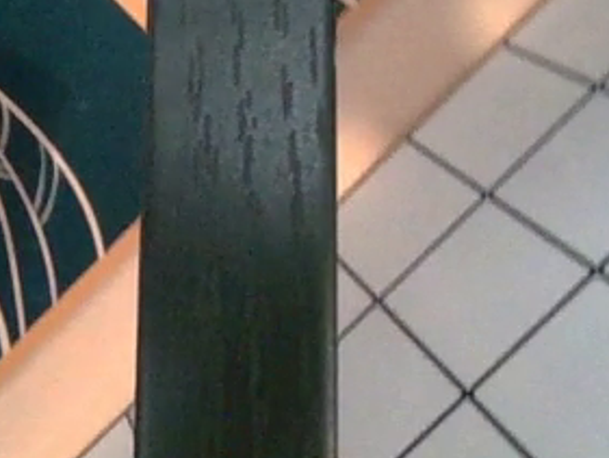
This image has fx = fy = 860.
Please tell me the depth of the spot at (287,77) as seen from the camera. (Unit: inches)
2.4 in.
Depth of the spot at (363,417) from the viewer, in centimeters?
53.2 cm.
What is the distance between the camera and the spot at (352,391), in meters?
0.547 m.
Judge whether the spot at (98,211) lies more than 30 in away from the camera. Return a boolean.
False
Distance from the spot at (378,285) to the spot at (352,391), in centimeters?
7.7 cm.
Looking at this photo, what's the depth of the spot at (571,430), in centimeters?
45.4 cm.
